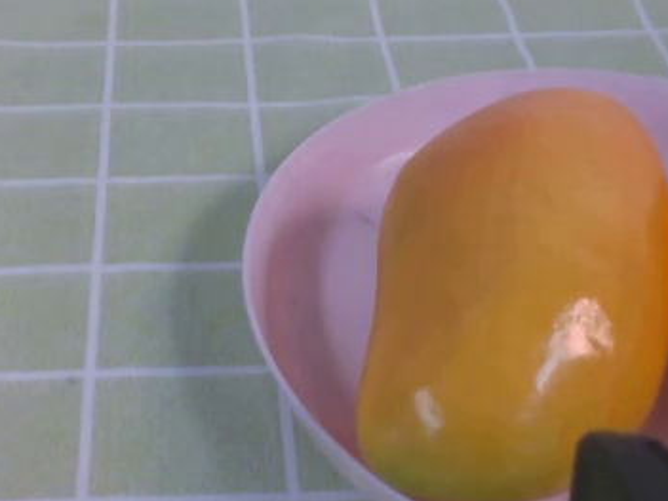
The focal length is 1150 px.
How far is the spot at pixel <77, 134> from where the picture was taken (cm)? Roughly is fine.
Answer:
37 cm
Is the spot at pixel <467, 216> nearer to the point the photo was taken from than the spot at pixel <210, 33>? (yes/no)
Answer:
yes
Is the spot at pixel <518, 349> or is the spot at pixel <80, 343> the farther one from the camera?
Answer:
the spot at pixel <80, 343>
Tell me how far into the scene the spot at pixel <172, 52> sits, measured from the camera. [cm] Roughly is fine.
Answer:
41 cm
Need depth of the spot at pixel <335, 482> from the camera. [cm] Roughly is fine.
Answer:
27 cm
